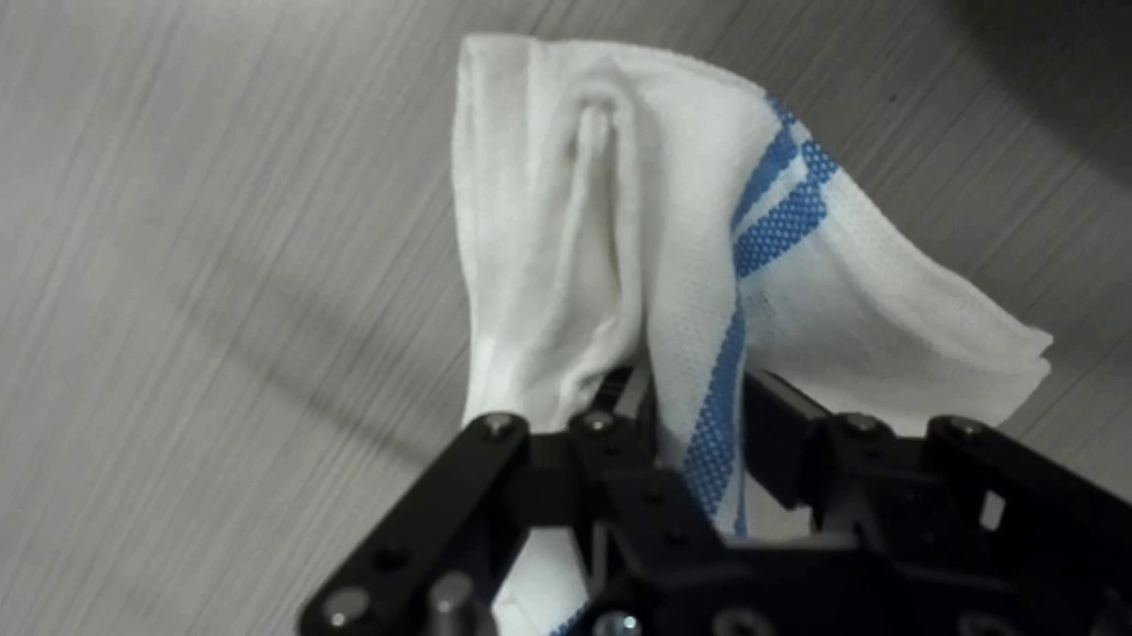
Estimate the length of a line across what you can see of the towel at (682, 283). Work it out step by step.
Physical span ≈ 14.3 cm
Edges: (454, 186), (1000, 420)
Apparent span = sqrt((1000 - 454)^2 + (420 - 186)^2) = 594 px
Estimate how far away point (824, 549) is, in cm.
9.6
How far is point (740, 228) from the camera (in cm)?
13.9
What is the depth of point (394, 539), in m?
0.093
